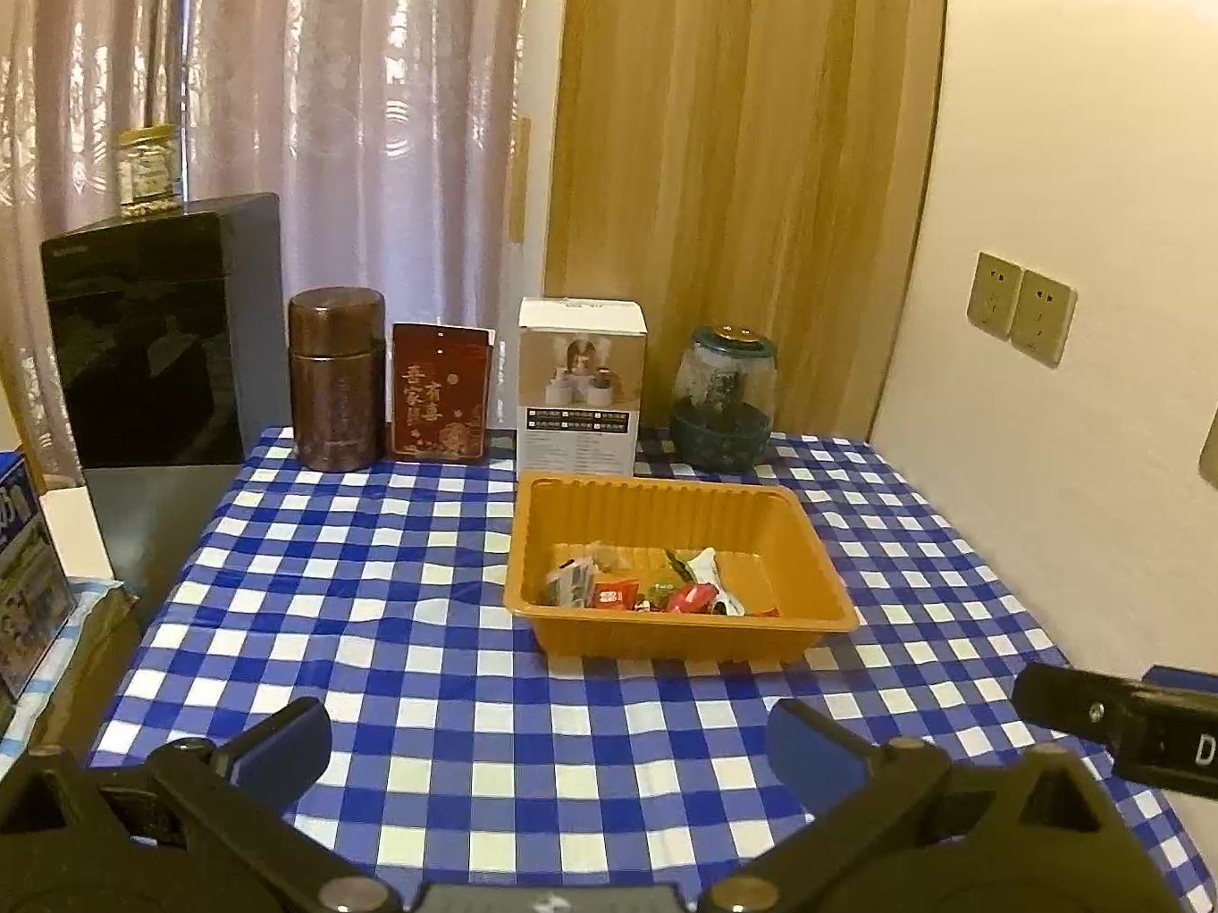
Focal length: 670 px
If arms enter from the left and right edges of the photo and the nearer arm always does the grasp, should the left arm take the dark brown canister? Yes
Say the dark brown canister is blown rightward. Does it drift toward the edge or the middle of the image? The middle
